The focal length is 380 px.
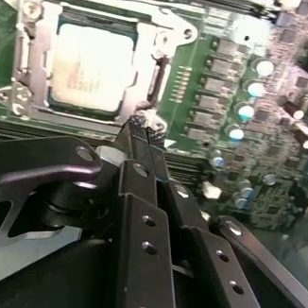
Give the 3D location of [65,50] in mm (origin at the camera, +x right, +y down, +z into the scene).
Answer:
(-46, -54, 195)

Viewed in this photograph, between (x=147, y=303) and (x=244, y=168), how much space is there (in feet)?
0.641

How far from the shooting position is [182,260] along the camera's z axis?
9.8 cm

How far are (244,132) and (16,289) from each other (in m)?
0.196

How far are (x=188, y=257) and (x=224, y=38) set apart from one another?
146 millimetres

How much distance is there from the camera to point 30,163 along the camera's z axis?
0.304ft

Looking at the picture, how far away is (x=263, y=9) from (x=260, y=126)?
0.069m

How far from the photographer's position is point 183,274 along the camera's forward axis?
90 mm

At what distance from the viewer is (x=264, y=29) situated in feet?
0.687

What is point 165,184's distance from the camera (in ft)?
0.411

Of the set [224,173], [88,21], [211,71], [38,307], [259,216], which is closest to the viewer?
[38,307]

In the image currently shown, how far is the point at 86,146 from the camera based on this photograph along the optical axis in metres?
0.115

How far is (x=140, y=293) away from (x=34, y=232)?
47 millimetres

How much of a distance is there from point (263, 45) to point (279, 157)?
2.90 inches

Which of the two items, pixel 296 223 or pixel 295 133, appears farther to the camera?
pixel 296 223

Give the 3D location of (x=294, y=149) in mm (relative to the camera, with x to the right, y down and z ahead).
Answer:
(88, -2, 248)

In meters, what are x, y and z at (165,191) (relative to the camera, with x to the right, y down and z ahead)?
(0.004, 0.012, 0.122)

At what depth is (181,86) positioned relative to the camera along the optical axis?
219mm

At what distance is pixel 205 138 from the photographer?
0.238m

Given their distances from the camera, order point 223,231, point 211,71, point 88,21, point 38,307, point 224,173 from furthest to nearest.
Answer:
point 224,173
point 211,71
point 88,21
point 223,231
point 38,307

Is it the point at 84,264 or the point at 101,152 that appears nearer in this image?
the point at 84,264

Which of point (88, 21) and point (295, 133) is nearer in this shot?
point (88, 21)

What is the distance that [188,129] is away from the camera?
22.8 centimetres
